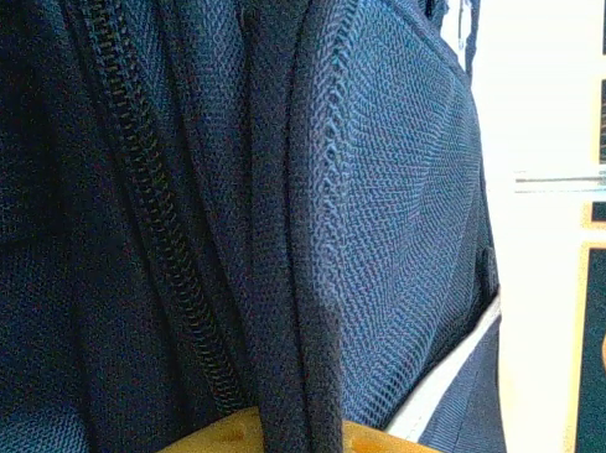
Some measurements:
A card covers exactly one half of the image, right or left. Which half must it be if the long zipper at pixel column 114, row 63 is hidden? left
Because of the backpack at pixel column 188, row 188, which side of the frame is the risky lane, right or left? left
